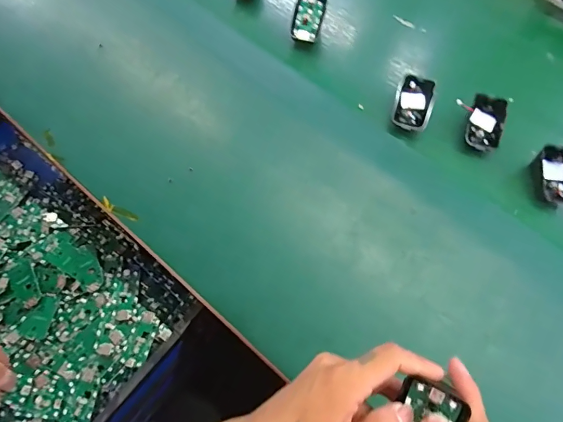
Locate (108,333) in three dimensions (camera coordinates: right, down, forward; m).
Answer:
(-0.212, 0.151, 0.502)

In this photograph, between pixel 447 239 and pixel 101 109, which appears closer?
pixel 447 239

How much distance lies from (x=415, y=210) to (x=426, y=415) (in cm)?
23.7

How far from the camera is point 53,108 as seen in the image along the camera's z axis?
1.628 ft

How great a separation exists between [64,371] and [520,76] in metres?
0.833

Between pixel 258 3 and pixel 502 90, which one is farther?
pixel 502 90

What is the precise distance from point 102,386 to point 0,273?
21.9cm

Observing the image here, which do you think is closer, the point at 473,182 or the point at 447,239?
the point at 447,239

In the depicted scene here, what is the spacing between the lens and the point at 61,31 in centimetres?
54.7

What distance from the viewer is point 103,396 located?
48.2cm

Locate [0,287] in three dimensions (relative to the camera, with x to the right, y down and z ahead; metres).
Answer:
(-0.372, 0.100, 0.545)

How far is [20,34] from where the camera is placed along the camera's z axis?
0.530 m

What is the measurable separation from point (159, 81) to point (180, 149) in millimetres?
111

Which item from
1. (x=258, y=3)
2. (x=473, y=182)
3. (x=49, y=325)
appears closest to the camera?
(x=473, y=182)

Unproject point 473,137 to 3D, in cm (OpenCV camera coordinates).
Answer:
(24.5, -9.3, 48.4)

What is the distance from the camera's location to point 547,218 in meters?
0.466

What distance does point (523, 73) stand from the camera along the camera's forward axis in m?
0.668

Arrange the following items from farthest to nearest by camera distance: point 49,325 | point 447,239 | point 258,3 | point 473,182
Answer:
point 258,3
point 49,325
point 473,182
point 447,239

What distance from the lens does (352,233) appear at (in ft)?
1.464

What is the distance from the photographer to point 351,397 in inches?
9.64

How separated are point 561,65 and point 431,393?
2.068ft

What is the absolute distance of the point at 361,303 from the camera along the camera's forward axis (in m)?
0.426

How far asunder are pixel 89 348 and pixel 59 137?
0.260m
